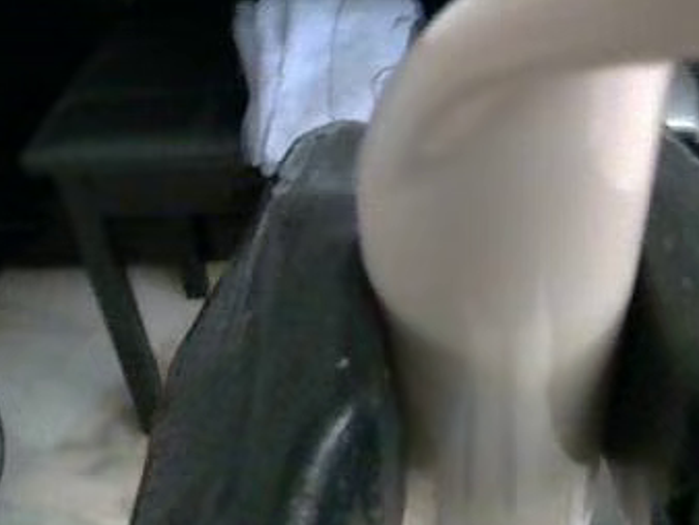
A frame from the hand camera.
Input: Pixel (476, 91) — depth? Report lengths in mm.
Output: about 67 mm
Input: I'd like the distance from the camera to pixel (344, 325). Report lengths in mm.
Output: about 61 mm
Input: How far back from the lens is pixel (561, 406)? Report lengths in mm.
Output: about 70 mm
